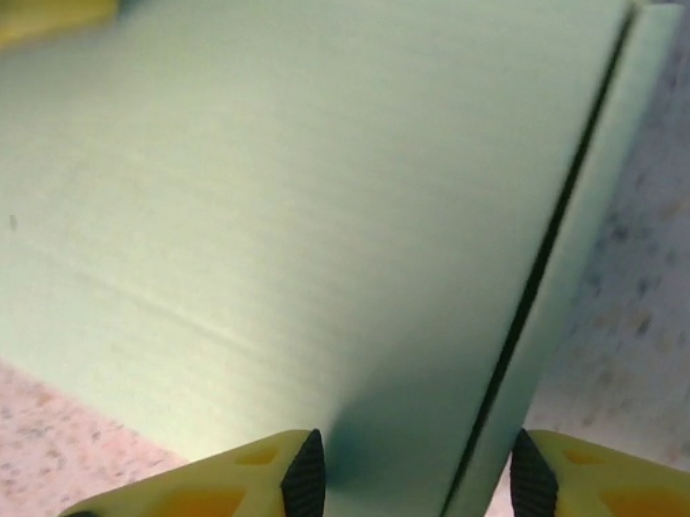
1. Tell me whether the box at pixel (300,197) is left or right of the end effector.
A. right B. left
B.
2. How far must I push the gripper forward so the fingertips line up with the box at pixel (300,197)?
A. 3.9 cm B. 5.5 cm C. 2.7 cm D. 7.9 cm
C.
